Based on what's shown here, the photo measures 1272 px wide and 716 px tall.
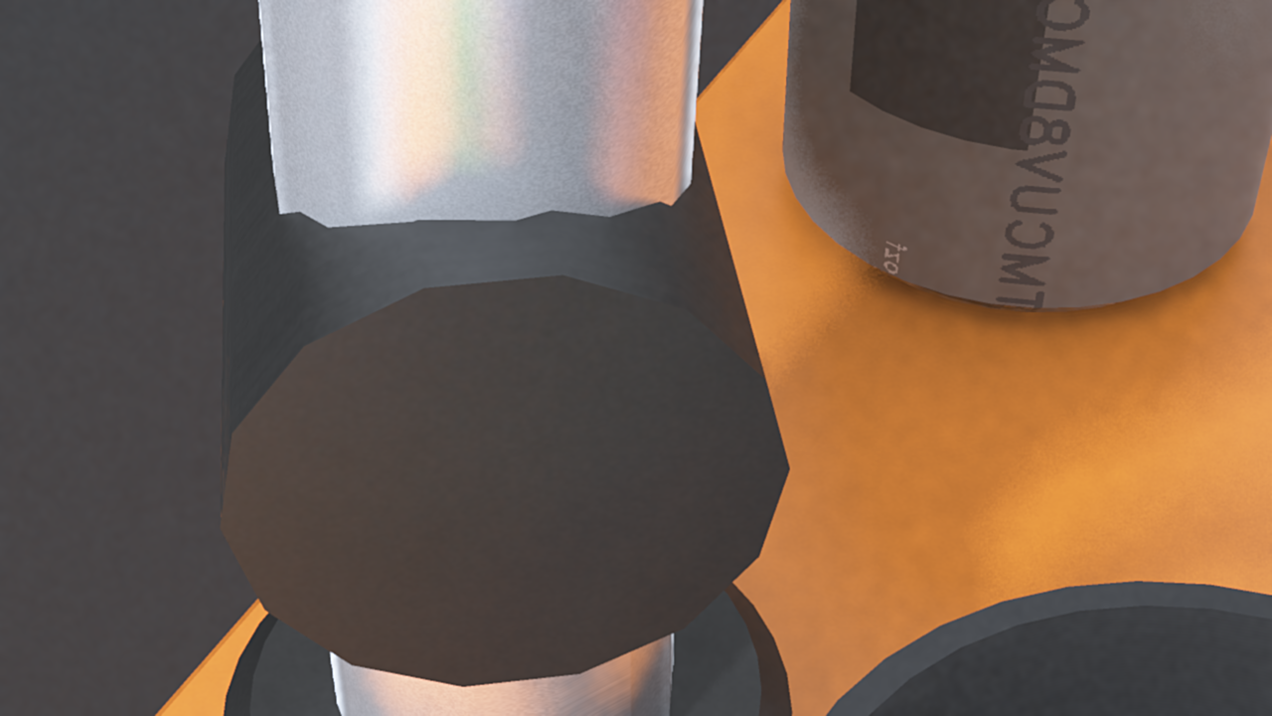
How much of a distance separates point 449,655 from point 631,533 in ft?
0.079

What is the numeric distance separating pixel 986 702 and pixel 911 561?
0.442 ft

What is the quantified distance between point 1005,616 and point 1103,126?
168mm

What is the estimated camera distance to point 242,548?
0.204 m

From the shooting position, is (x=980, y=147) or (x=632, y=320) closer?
(x=632, y=320)

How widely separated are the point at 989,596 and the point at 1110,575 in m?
0.020

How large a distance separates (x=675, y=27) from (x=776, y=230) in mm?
202

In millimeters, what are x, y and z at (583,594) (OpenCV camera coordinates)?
(-5, 24, 214)

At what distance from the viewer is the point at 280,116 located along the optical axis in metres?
0.198

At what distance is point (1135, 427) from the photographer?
353mm

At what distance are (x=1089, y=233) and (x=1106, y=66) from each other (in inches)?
1.30

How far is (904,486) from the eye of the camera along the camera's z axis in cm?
34.2

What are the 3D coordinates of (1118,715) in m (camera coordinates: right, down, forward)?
(0.045, 0.034, 0.202)

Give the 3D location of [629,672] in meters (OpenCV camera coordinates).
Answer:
(-0.001, 0.036, 0.243)

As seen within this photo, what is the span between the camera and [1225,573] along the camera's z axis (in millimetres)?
328

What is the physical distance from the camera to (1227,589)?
193 millimetres

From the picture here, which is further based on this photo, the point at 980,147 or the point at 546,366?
the point at 980,147

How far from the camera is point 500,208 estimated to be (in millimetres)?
192

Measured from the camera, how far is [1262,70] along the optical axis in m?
0.350

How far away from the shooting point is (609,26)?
18.4 centimetres

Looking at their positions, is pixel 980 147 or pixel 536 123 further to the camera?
pixel 980 147
